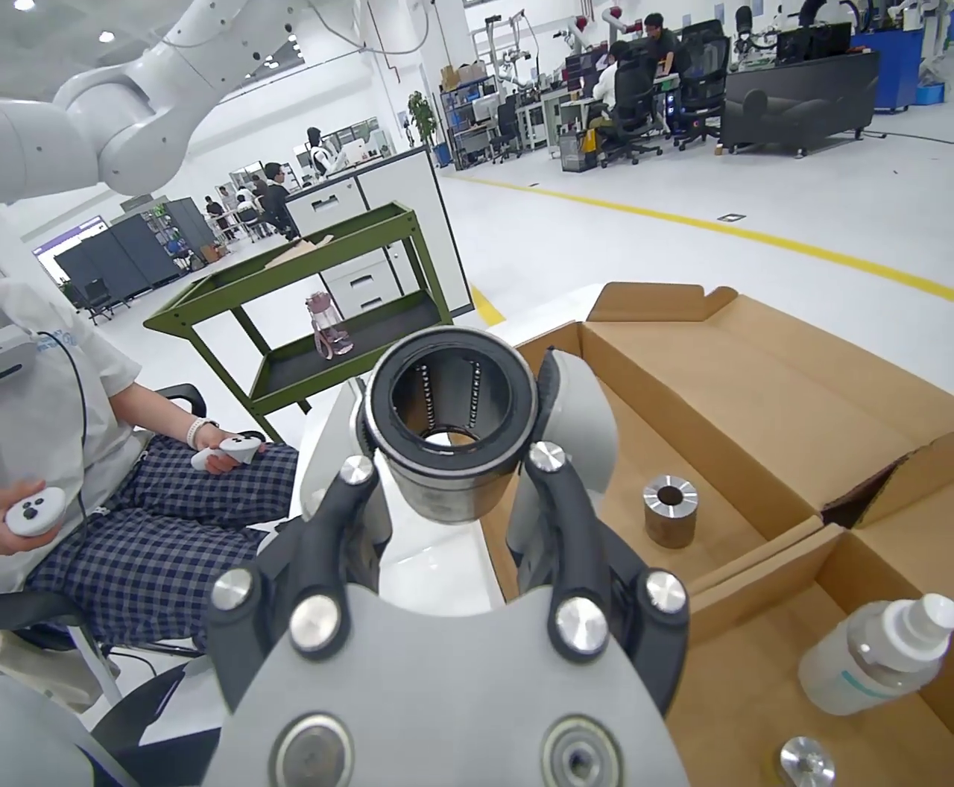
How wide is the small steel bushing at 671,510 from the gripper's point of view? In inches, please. 1.5 in.
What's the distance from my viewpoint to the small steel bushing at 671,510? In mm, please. 260 mm.
